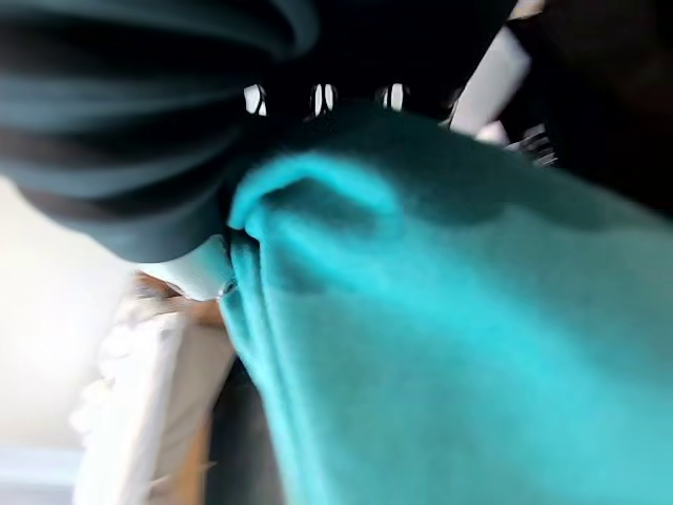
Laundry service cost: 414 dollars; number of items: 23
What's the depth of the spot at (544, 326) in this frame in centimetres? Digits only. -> 6.1
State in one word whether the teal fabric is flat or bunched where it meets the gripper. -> bunched
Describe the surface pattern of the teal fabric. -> plain, solid colour
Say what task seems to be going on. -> The gripper seems to be holding or moving a piece of teal fabric.
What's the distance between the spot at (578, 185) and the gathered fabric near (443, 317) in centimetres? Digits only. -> 4.1
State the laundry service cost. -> 414 dollars
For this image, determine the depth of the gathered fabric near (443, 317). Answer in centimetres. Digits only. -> 6.9
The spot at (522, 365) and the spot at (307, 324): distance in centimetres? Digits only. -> 4.6
